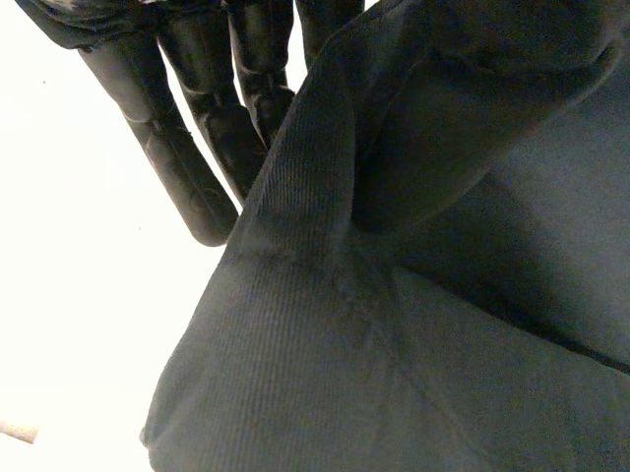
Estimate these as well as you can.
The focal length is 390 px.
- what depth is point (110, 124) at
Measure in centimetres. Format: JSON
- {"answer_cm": 54.9}
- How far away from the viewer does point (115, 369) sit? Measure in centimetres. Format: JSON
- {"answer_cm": 57.1}
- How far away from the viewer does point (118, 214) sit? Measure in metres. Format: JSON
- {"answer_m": 0.580}
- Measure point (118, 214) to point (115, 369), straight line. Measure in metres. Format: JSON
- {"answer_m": 0.231}
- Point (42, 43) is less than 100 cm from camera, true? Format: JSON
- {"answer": true}
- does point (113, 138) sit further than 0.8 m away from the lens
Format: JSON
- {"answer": false}
